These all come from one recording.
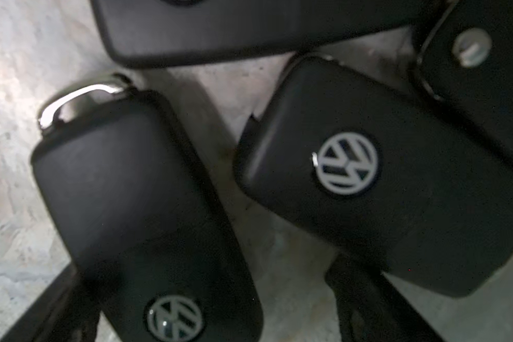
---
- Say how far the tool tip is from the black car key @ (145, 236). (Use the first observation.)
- 1.4 inches
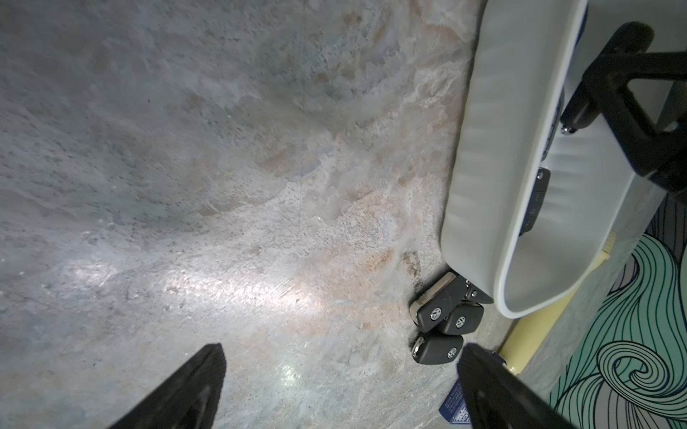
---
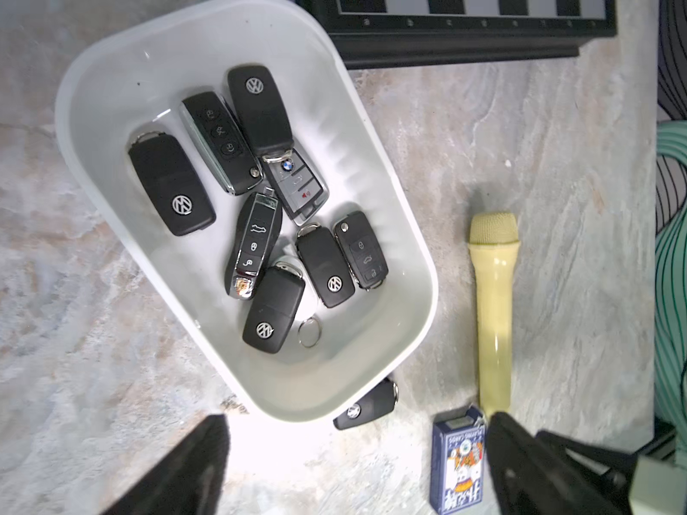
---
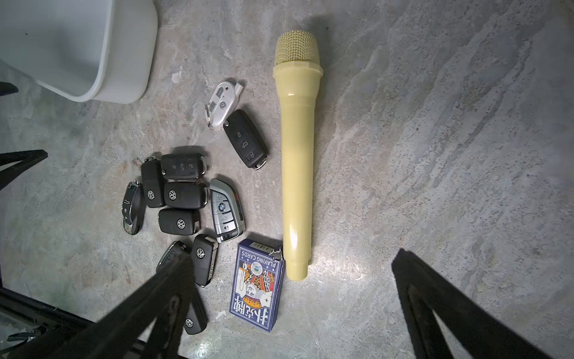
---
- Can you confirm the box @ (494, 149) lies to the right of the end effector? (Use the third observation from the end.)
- yes
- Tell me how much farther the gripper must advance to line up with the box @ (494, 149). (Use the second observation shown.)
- 3.9 inches
